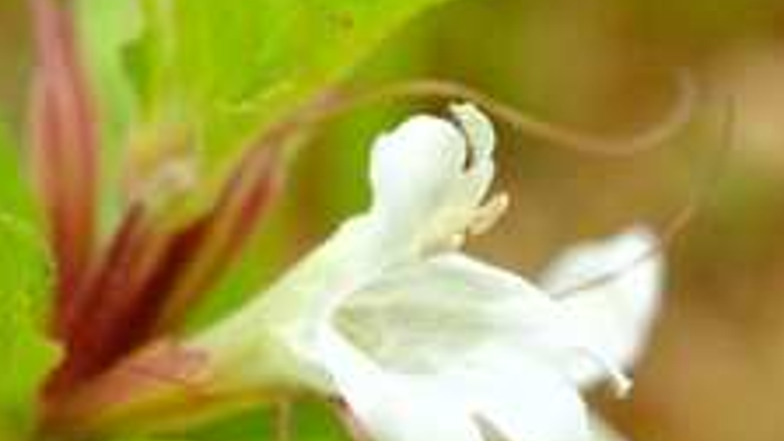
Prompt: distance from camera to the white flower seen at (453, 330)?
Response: 5.7 in

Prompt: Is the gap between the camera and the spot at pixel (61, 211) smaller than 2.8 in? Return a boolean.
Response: false

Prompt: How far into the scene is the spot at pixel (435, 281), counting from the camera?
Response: 5.6 in

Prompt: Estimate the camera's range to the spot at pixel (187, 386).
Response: 5.8 in

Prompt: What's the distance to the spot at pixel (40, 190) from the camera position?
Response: 6.3 in

